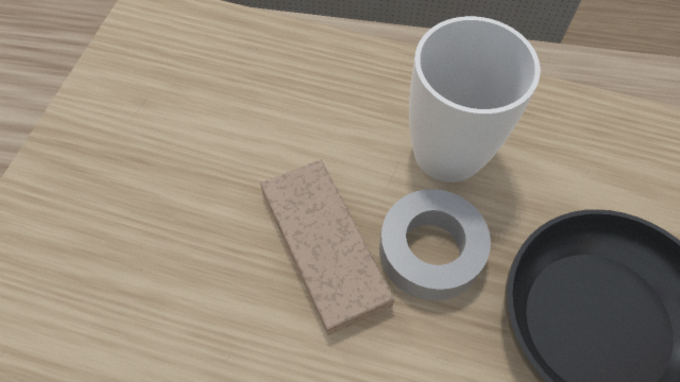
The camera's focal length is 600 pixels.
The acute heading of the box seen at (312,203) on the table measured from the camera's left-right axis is 65 degrees.
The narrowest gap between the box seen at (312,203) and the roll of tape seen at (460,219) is 5 mm.
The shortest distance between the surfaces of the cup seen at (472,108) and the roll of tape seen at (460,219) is 12 mm.
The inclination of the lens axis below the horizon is 62 degrees.
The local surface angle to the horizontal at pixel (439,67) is 86 degrees.
